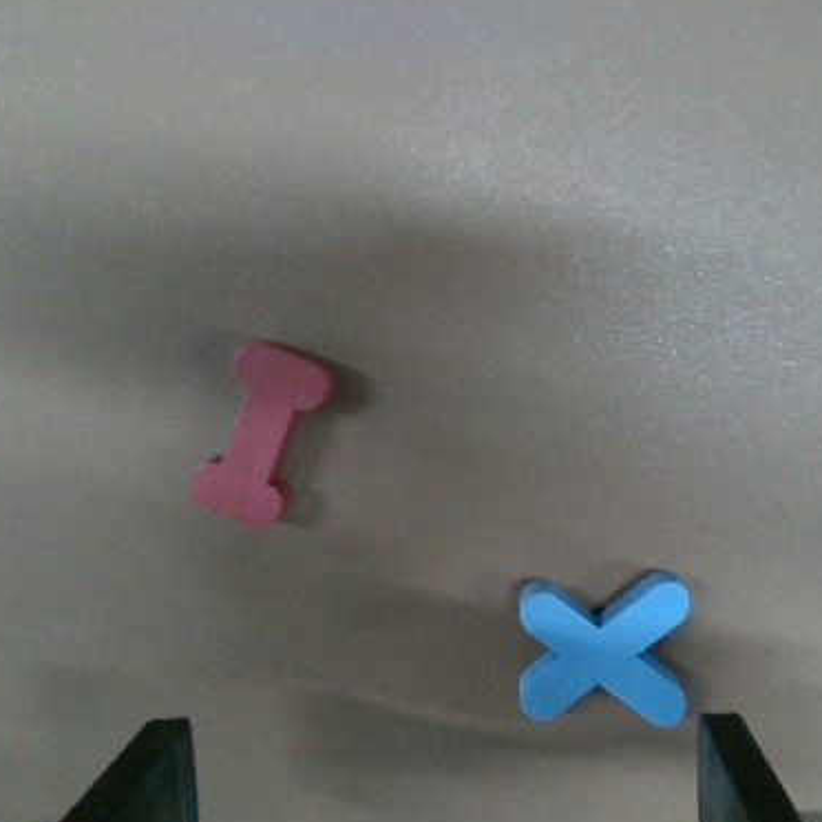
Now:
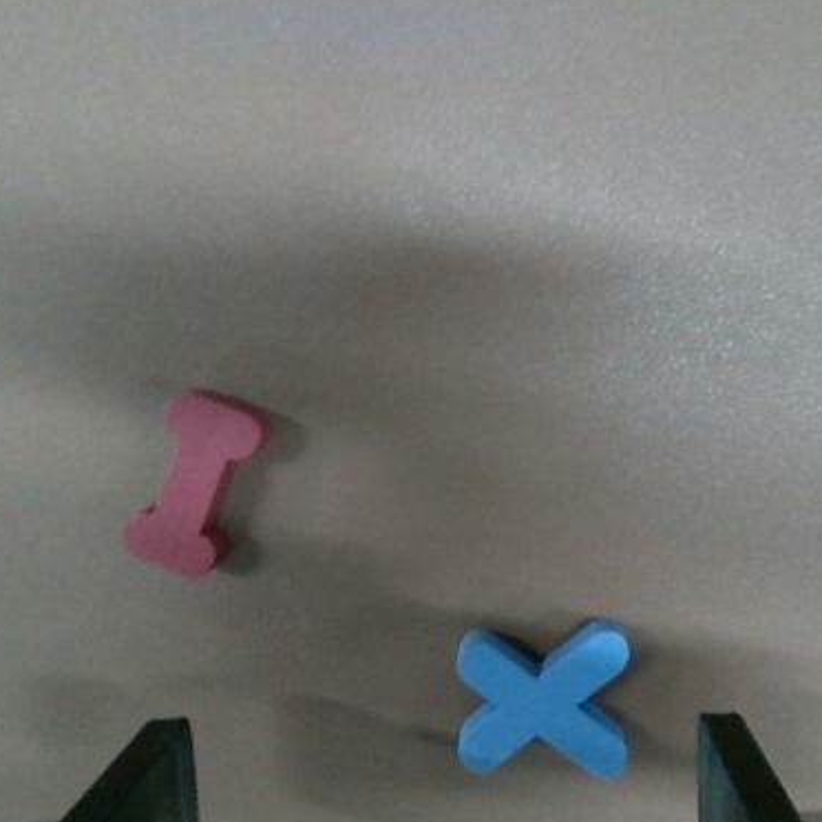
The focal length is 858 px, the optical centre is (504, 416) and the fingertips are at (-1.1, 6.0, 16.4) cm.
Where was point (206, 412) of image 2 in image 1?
[274, 361]
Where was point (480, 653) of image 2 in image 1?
[542, 602]
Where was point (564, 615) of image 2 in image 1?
[624, 566]
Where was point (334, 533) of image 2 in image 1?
[396, 485]
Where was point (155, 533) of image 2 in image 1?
[223, 483]
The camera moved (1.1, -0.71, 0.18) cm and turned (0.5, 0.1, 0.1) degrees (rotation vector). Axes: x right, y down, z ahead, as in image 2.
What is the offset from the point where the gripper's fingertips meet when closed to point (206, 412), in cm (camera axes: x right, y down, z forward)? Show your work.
In image 1: (274, 361)
Lens distortion: small
With the camera's turn undone = (274, 361) rotated by (-0.5, -0.1, -0.1) degrees = (272, 369)
Shift in x = 272 - 206 = 66 px
Pixels from centre = 272 - 504 = -232 px
Depth = (focal length × move right - pixels from centre × move ahead) / shift = (858 × 1.1 - (-232) × 0.18) / 66 = (943.8 - (-41.76)) / 66 = 985.56 / 66 = 14.9 cm
Right of the camera = (x - centre x) × depth / focal length = (206 - 504) × 14.9 / 858 = -5.2 cm
Down from the camera = (y - centre y) × depth / focal length = (412 - 416) × 14.9 / 858 = -0.1 cm
Offset = (right, down, depth) - fingertips = (-5.2, -0.1, 14.9) - (-1.1, 6.0, 16.4) = (-4.1, -6.1, -1.5) cm
Between the fingers? no
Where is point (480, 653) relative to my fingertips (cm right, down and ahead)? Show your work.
In image 1: (542, 602)
Lens distortion: small
With the camera's turn undone = (542, 602) rotated by (-0.5, -0.1, -0.1) degrees = (541, 610)
Shift in x = 541 - 480 = 61 px
Pixels from centre = 541 - 504 = 37 px
Depth = (focal length × move right - pixels from centre × move ahead) / shift = (858 × 1.1 - 37 × 0.18) / 61 = (943.8 - 6.66) / 61 = 937.14 / 61 = 15.4 cm
Right of the camera = (x - centre x) × depth / focal length = (480 - 504) × 15.4 / 858 = -0.4 cm
Down from the camera = (y - centre y) × depth / focal length = (653 - 416) × 15.4 / 858 = 4.3 cm
Offset = (right, down, depth) - fingertips = (-0.4, 4.3, 15.4) - (-1.1, 6.0, 16.4) = (0.7, -1.7, -1.0) cm
Between the fingers? no
